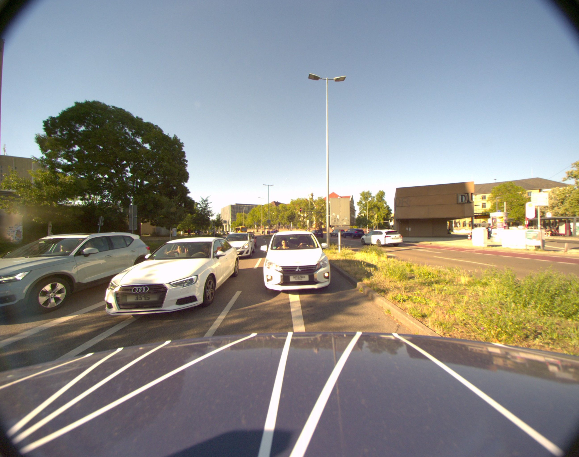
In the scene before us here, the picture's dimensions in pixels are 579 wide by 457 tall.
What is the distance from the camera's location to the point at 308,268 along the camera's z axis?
182 inches

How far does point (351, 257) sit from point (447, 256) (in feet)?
17.9

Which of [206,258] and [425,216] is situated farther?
[425,216]

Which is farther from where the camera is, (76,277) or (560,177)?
(560,177)

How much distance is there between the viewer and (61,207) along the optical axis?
989 cm

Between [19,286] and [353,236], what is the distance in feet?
104

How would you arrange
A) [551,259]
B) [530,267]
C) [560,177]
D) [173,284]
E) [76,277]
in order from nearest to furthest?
[173,284], [76,277], [530,267], [551,259], [560,177]

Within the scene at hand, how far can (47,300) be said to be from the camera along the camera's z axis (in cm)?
418

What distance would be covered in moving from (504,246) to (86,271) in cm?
2204

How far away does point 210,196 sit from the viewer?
32887mm

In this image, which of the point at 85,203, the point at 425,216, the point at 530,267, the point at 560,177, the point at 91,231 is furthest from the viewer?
the point at 560,177

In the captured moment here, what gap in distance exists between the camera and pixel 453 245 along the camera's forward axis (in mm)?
17107

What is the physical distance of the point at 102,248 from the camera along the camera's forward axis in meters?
5.61

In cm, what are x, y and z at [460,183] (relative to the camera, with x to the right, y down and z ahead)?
(2286, -628, 2735)

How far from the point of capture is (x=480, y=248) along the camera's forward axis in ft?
46.2

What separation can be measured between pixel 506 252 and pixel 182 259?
17397mm

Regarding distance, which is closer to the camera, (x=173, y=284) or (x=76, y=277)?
(x=173, y=284)

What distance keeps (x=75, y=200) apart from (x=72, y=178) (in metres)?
1.17

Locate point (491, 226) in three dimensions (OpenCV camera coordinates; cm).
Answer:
(1911, -41, 1932)

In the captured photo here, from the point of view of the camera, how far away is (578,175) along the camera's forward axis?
48.8 metres

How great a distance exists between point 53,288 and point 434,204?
35.5 m

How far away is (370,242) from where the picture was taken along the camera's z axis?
1859 cm

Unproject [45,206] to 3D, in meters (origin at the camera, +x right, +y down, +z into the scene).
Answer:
(-11.36, -1.14, 9.44)
